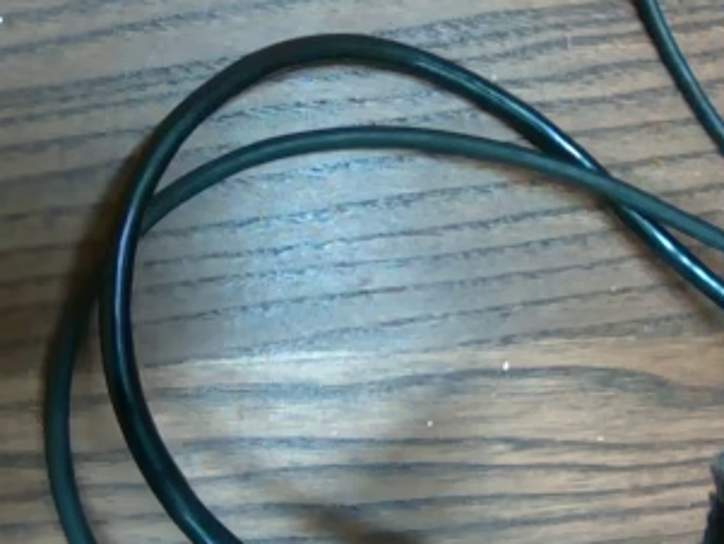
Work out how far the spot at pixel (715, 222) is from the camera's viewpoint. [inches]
Looks like 6.7 in.
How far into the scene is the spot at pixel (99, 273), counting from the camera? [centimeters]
I'd estimate 13.8 cm.
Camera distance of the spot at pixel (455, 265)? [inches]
Somewhere near 6.1 in.
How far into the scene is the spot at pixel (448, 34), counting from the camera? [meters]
Close to 0.156 m.
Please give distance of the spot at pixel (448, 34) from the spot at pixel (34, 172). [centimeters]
Just about 8.4 cm.
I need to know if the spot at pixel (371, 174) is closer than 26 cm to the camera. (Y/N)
Y
